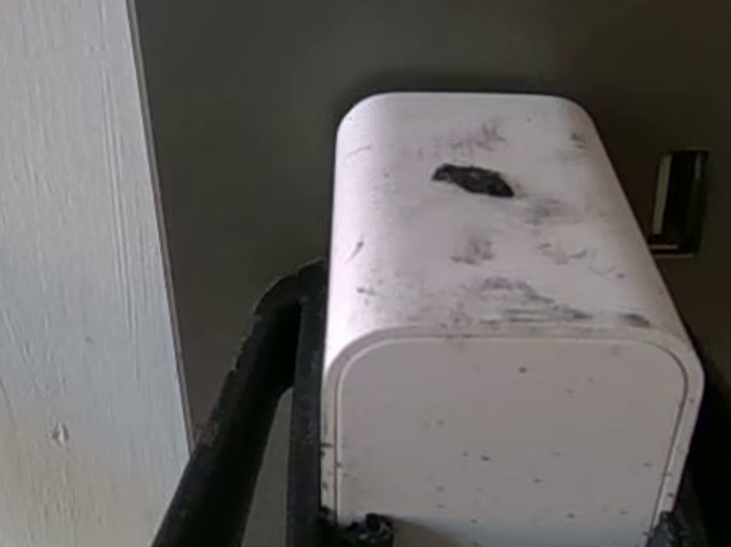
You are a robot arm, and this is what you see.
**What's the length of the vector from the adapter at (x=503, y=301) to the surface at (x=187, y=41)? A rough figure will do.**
The adapter at (x=503, y=301) and the surface at (x=187, y=41) are 6 cm apart.

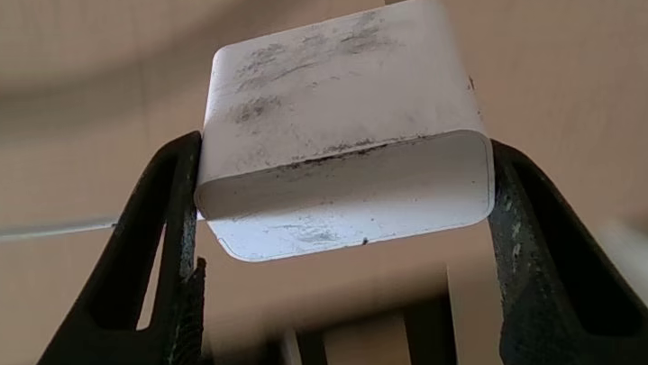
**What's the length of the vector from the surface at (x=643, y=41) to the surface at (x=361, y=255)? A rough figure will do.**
The surface at (x=643, y=41) and the surface at (x=361, y=255) are 16 cm apart.

